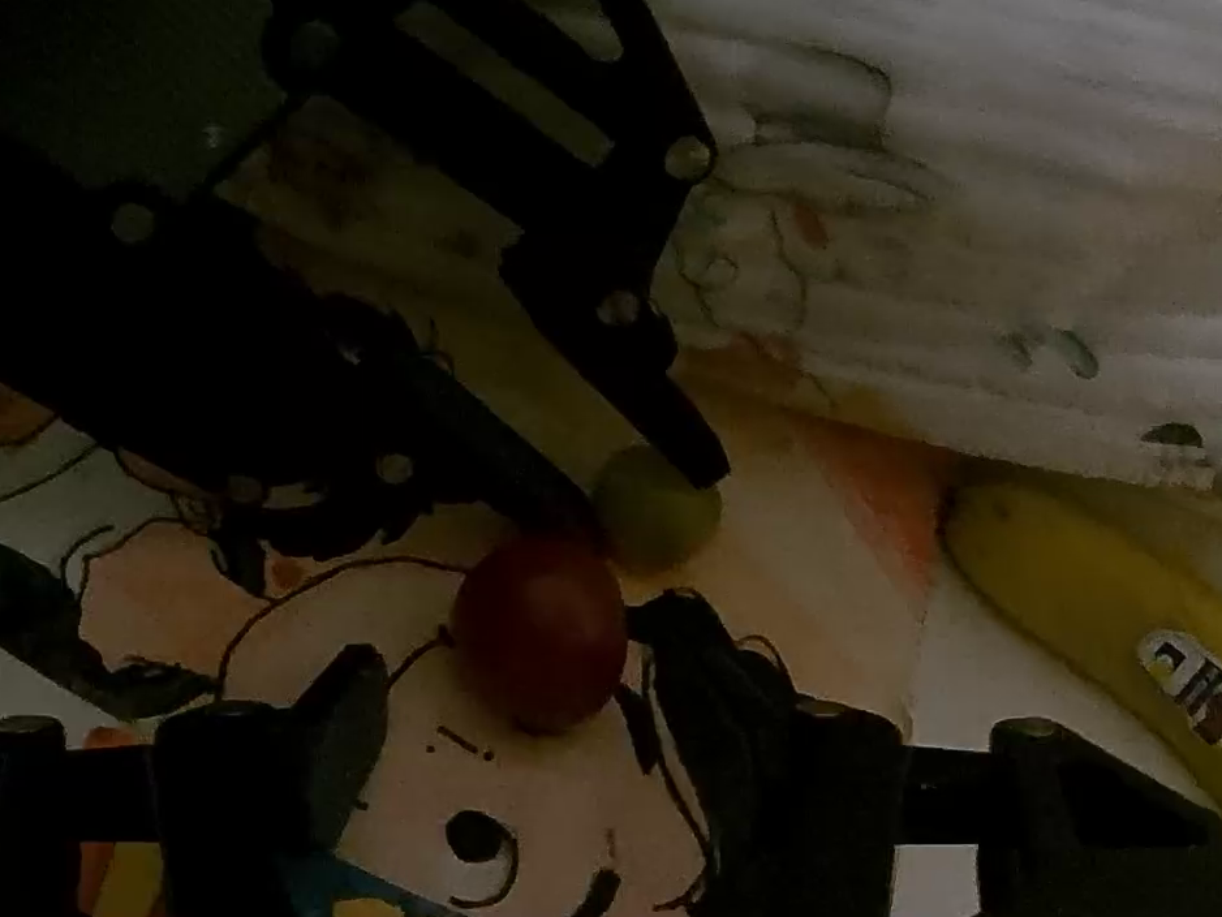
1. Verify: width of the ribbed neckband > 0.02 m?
This image doesn't seem to have a ribbed neckband in it.
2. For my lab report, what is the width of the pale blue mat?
I can't tell, because I don't see any pale blue mat.
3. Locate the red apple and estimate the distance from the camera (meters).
<541, 625>, 0.159 m
